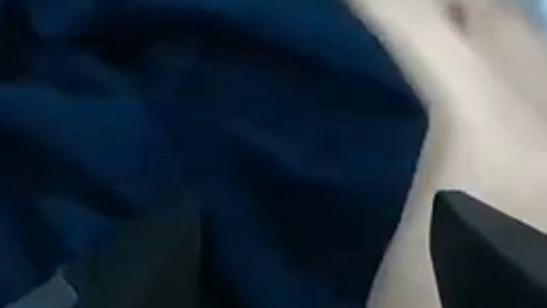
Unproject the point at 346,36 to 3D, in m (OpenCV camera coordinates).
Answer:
(0.013, -0.021, 0.122)

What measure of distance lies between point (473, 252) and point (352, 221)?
0.034 m

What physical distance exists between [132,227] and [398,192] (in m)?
0.052

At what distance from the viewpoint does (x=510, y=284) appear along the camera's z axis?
7.9 centimetres

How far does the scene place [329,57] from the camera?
0.393 feet

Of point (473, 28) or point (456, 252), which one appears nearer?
point (456, 252)

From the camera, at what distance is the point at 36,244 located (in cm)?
11.0

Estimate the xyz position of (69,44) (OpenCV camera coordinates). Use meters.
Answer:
(-0.037, -0.020, 0.121)

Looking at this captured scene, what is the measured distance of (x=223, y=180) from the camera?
11.4 centimetres

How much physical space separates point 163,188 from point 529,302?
5.9 centimetres

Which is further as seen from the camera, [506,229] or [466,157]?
[466,157]

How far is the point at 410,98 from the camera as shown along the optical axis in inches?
4.78

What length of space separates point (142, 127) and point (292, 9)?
35 millimetres

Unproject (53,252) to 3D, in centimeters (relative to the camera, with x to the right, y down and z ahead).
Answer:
(-3.6, 1.6, 11.0)

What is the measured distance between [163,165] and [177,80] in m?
0.017

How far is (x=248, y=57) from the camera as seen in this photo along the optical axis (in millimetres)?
122

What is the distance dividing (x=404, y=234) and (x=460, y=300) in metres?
0.037

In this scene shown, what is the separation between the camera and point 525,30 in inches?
4.88

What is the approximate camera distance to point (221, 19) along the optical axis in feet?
0.393

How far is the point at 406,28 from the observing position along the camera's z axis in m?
0.134

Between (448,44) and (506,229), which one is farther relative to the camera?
(448,44)
